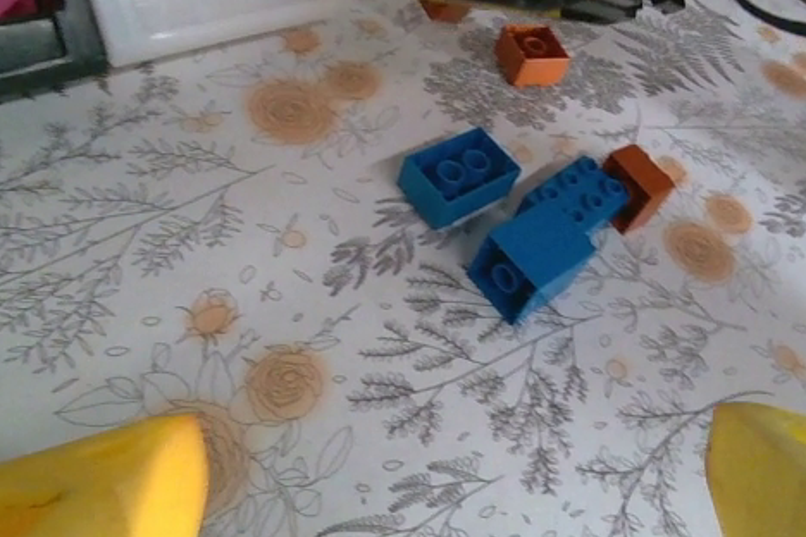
Input: If the orange-brown brick seen at (x=650, y=186) is dragged toward the small blue plastic brick seen at (x=462, y=174), which side of the orange-brown brick seen at (x=650, y=186) trails, right or left?
1. left
2. right
Output: 2
Input: Swinging the camera left or right: which one points it more at the orange-brown brick seen at (x=650, y=186)?
1. right
2. left
Output: 1
